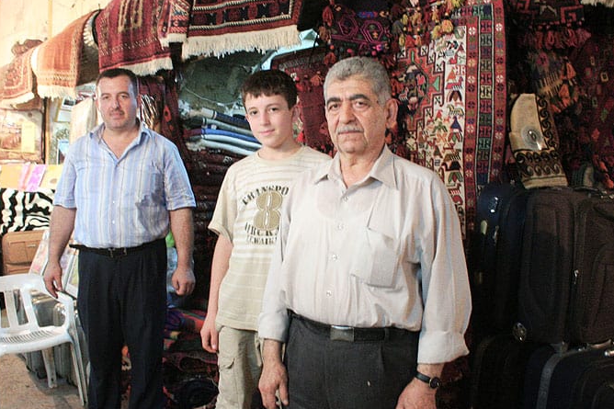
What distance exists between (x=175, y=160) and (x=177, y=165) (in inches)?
1.2

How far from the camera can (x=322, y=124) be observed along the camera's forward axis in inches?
115

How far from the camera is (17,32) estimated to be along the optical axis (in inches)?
352

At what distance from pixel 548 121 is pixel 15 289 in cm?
334

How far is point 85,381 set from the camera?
10.9 ft

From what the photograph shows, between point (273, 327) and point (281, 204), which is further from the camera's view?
point (281, 204)

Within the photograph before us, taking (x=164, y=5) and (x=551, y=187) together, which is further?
(x=164, y=5)

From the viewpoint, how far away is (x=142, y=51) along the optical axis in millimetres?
3727

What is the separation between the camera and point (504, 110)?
8.13 feet

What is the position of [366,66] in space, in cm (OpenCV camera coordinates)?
(16, -37, 144)

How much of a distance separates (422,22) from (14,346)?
2.81m

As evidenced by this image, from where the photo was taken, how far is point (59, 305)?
350 cm

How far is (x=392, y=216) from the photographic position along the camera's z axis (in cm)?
140

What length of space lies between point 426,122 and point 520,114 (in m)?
0.44

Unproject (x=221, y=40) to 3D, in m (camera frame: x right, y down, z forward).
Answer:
(-0.48, -0.93, 3.03)

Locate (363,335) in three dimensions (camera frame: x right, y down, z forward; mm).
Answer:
(146, 336, 1385)

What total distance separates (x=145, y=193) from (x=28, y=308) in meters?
1.51

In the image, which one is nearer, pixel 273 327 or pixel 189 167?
pixel 273 327

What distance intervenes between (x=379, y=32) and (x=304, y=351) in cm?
186

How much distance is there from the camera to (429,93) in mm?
2620

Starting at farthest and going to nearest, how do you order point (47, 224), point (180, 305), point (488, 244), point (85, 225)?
1. point (47, 224)
2. point (180, 305)
3. point (85, 225)
4. point (488, 244)

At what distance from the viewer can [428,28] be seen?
2633mm

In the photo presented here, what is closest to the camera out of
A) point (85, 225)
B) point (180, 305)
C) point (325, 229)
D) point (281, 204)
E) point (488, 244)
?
point (325, 229)
